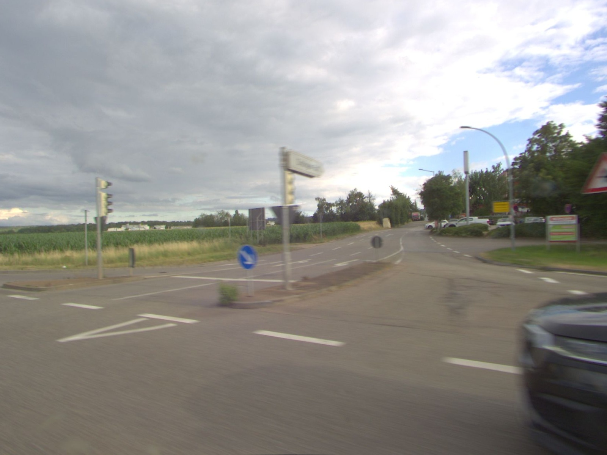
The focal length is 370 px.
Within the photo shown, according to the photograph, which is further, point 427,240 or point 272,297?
point 427,240

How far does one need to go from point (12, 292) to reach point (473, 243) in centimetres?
3434

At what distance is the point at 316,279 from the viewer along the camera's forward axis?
40.6 feet

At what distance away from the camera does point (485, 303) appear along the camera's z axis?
8.70m

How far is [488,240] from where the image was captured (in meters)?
38.9

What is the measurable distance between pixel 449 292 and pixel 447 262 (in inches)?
377

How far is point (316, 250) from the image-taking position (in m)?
34.4

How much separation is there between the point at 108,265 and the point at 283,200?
14.8 metres

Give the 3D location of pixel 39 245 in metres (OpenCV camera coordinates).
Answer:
(-25.02, 1.59, 34.33)

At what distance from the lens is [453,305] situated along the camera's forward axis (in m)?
8.78

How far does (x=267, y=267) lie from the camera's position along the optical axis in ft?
65.0

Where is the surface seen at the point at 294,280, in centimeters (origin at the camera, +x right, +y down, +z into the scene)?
(-34, 181, 1328)

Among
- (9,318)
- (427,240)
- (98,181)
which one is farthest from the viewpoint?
(427,240)

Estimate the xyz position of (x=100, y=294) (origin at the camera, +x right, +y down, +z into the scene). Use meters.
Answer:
(-5.92, 1.88, 10.62)

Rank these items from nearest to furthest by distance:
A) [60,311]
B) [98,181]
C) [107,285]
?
[60,311] < [107,285] < [98,181]

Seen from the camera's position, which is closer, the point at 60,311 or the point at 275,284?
the point at 60,311

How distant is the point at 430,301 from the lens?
9097mm

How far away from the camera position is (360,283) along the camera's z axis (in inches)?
487

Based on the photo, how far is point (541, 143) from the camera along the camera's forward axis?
1507 inches

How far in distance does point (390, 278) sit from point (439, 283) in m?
1.91

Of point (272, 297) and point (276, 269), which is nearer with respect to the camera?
point (272, 297)

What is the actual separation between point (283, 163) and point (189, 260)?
15.3m

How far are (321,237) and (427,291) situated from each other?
112 feet
